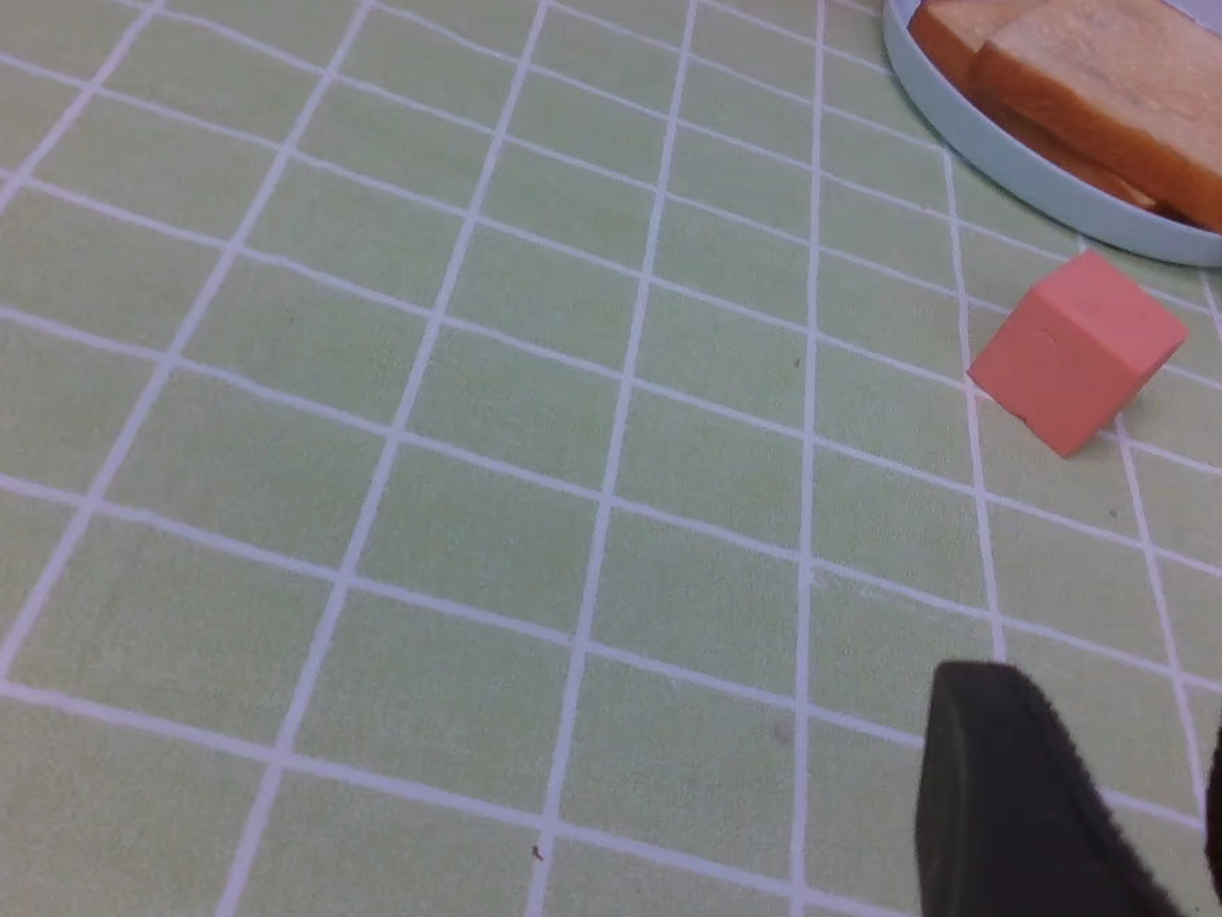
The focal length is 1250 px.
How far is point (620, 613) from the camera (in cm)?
25.3
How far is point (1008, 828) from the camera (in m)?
0.090
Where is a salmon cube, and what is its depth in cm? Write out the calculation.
Position in the image: (1076, 350)
Edges: (1019, 418), (1134, 282)
Apparent size = sqrt((1134 - 1019)^2 + (418 - 282)^2) = 178 px
Actual size: about 4.7 cm
Depth = focal length * actual size / apparent size = 1250 * 4.7 / 178 = 33.0 cm
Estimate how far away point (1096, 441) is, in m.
0.345
